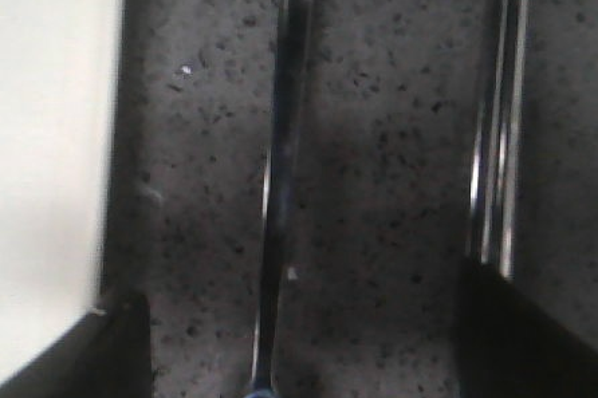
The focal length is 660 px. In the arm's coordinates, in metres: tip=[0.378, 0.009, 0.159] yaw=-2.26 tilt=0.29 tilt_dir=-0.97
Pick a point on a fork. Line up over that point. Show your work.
Fork: pixel (280, 181)
Where the gripper would land: (297, 270)
Gap right in the picture ≈ -0.004 m
Gap up in the picture ≈ 0.022 m
Picture right, in the arm's axes = (cos(yaw), sin(yaw)) = (cos(-2.26), sin(-2.26)) = (-0.636, -0.772)
Picture up, in the arm's axes = (-sin(yaw), cos(yaw)) = (0.772, -0.636)
Move = gap right · picture right + gap up · picture up = -0.004 · (-0.636, -0.772) + 0.022 · (0.772, -0.636) = (0.020, -0.011) m
Target = tip + move = (0.378, 0.009) + (0.020, -0.011) = (0.398, -0.002) m
Distance to move = √(0.020² + (-0.011)²) = 0.023 m
Already lined up (within 0.02 m)? 0.023 ≥ 0.02, so no
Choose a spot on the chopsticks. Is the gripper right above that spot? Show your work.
Chopsticks: pixel (503, 86)
Where the gripper would land: (297, 270)
Gap right in the picture ≈ 0.050 m
Gap up in the picture ≈ 0.042 m
Picture right, in the arm's axes = (cos(yaw), sin(yaw)) = (cos(-2.26), sin(-2.26)) = (-0.636, -0.772)
Picture up, in the arm's axes = (-sin(yaw), cos(yaw)) = (0.772, -0.636)
Move = gap right · picture right + gap up · picture up = 0.050 · (-0.636, -0.772) + 0.042 · (0.772, -0.636) = (0.001, -0.065) m
Target = tip + move = (0.378, 0.009) + (0.001, -0.065) = (0.379, -0.056) m
Distance to move = √(0.001² + (-0.065)²) = 0.065 m
Lined up (within 0.02 m)? 0.065 ≥ 0.02, so no
